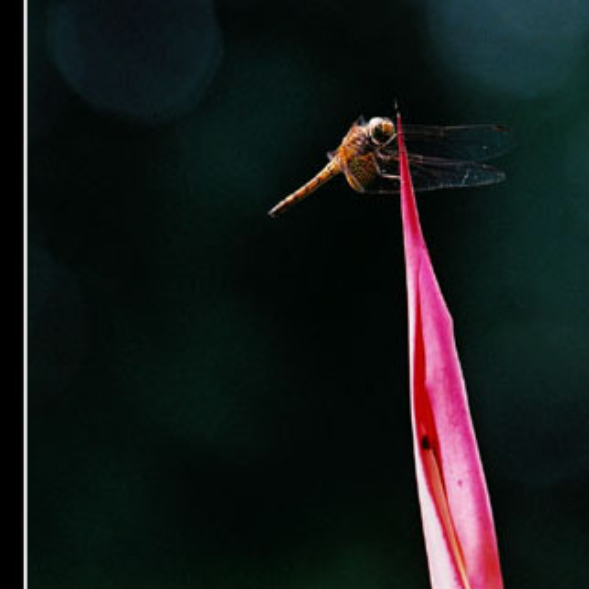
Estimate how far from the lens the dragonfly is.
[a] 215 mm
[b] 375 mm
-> b
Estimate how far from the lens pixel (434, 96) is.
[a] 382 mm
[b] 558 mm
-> a
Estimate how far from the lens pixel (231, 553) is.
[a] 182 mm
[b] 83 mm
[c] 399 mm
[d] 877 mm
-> c
